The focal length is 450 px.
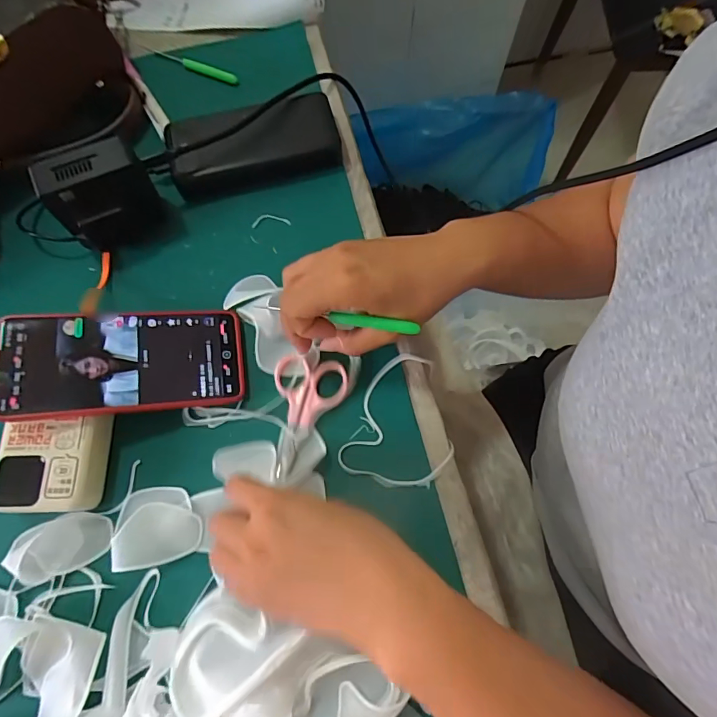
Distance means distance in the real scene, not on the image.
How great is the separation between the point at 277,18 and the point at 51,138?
26.2 centimetres

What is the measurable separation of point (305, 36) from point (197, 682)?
0.57m

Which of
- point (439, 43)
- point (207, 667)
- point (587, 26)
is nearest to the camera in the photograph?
point (207, 667)

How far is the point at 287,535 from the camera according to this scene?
23.9 cm

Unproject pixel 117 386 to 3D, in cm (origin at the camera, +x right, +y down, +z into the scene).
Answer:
(-17.7, 2.0, 32.9)

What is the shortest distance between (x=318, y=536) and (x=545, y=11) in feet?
5.56

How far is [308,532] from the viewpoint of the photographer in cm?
23.9

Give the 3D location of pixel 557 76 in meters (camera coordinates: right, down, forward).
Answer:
(0.703, -1.000, 1.590)

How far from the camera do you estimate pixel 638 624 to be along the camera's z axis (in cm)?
22.6

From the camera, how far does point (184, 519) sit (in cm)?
33.1

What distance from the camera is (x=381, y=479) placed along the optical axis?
33.8cm

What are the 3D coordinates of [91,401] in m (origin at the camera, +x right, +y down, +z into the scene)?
(-0.191, 0.031, 0.322)

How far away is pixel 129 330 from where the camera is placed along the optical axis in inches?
13.57

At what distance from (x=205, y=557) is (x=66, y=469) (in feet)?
0.38

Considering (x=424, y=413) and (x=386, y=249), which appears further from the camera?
(x=424, y=413)

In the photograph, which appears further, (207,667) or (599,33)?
(599,33)

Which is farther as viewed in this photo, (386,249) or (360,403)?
(360,403)

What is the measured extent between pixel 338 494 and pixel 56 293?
0.30 meters

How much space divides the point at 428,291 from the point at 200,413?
0.654 feet

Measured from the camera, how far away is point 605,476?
24.8cm

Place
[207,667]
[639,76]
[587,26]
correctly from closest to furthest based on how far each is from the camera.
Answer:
[207,667] → [639,76] → [587,26]

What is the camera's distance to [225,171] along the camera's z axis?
405 mm

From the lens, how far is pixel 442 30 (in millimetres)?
1179
